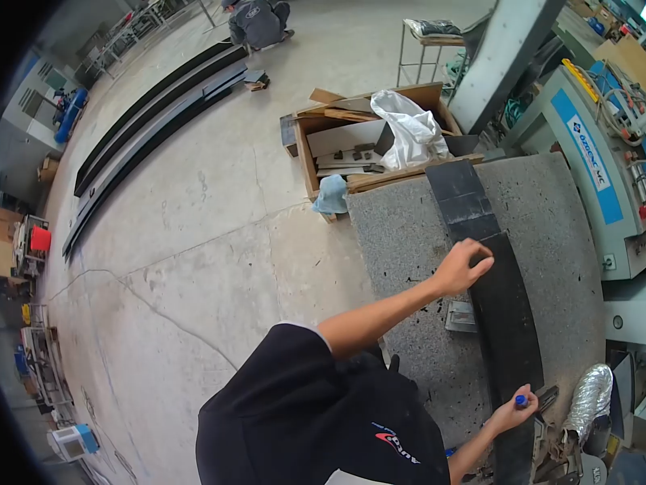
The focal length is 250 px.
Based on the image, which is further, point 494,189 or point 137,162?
point 137,162

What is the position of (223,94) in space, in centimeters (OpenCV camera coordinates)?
(-100.8, -142.7, 196.3)

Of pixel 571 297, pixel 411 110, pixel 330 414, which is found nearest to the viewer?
pixel 330 414

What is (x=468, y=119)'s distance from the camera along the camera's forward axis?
3.415 ft

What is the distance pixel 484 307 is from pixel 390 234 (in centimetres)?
33.0

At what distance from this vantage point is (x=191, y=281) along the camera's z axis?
1.655 metres

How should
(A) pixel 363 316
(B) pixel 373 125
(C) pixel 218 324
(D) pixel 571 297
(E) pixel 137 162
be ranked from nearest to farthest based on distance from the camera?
(A) pixel 363 316
(D) pixel 571 297
(B) pixel 373 125
(C) pixel 218 324
(E) pixel 137 162

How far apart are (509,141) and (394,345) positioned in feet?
4.521

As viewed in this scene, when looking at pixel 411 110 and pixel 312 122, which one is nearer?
pixel 411 110

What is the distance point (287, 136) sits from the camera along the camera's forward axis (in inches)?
58.86

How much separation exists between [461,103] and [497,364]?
1.238 metres

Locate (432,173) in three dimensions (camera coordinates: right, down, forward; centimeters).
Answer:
(30.4, -19.7, 63.2)

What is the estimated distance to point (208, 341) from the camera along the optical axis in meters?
1.534

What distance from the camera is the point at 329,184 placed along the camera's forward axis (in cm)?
102.4

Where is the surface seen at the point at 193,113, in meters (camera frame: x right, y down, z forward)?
(-1.353, -1.294, 2.020)

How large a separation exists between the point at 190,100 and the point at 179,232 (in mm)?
1285

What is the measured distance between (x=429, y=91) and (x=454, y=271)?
115.4cm

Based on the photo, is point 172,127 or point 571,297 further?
point 172,127

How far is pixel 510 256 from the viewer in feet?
1.688

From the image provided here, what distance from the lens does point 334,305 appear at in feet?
4.537

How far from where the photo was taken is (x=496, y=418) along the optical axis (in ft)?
1.073

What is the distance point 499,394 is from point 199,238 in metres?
1.923

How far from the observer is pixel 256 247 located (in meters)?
1.564
